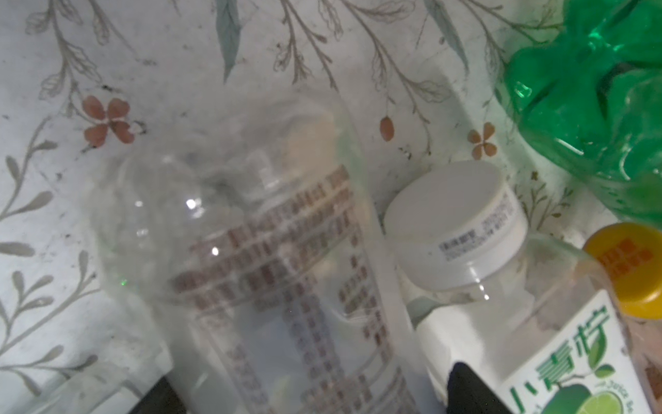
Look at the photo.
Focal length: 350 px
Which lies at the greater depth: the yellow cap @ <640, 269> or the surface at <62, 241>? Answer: The yellow cap @ <640, 269>.
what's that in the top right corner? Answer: green plastic bottle
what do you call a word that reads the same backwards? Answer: a palindrome
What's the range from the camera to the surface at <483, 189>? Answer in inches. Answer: 4.0 in.
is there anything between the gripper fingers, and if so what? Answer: Yes, a clear plastic bottle with brownish-red printing is between the fingers.
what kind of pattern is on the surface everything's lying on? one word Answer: Floral
